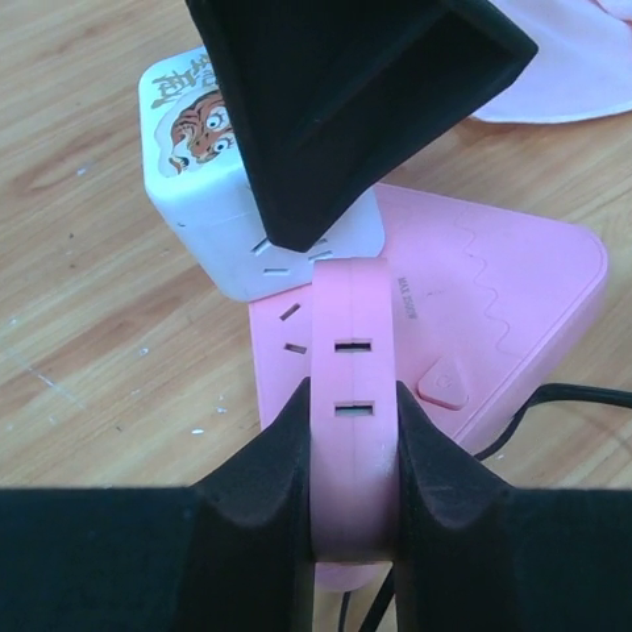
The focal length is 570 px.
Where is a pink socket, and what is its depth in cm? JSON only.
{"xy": [356, 483], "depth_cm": 10.0}
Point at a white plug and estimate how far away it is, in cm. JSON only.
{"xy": [196, 183], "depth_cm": 13.7}
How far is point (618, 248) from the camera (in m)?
0.235
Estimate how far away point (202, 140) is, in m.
0.135
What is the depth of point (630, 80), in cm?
27.5
